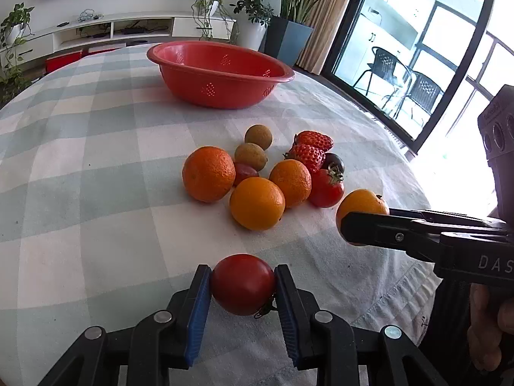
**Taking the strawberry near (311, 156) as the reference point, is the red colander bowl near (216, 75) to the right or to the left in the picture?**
left

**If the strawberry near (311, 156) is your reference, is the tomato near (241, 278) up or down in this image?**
down

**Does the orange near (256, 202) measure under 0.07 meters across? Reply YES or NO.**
YES

